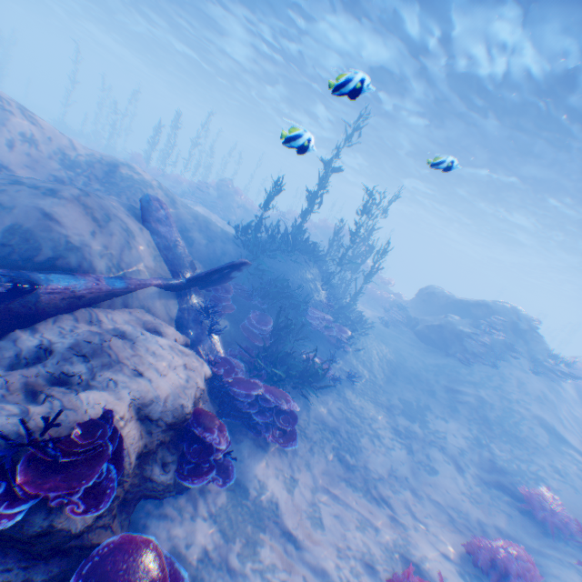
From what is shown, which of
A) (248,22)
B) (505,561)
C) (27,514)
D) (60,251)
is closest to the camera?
(27,514)

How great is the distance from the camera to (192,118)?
7544 cm

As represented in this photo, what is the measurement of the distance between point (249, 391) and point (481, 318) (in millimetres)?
14540

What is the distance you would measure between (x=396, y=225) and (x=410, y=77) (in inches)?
2596

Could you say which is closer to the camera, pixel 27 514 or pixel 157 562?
pixel 27 514

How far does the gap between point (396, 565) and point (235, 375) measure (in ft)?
17.0

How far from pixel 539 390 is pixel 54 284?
56.8 ft

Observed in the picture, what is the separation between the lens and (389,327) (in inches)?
691

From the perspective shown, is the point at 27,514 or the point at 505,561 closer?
the point at 27,514

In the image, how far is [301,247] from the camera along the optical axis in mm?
13562

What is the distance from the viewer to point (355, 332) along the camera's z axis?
576 inches

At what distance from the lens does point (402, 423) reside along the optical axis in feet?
33.3

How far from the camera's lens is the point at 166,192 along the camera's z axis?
1071 cm

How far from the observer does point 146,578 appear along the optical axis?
3.31m

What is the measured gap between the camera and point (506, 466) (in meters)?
9.62

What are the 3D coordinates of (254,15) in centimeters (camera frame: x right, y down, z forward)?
(-217, -1624, 1712)

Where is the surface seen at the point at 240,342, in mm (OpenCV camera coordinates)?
(-1633, 1662, 9414)

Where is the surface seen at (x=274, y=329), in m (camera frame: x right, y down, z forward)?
(-0.60, 1.38, 10.42)

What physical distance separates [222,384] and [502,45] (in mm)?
15547

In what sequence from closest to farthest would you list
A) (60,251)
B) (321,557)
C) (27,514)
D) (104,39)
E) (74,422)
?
(27,514) → (74,422) → (60,251) → (321,557) → (104,39)

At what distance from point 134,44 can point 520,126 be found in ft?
142

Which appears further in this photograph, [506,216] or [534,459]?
[506,216]

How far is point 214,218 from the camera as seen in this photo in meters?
17.7
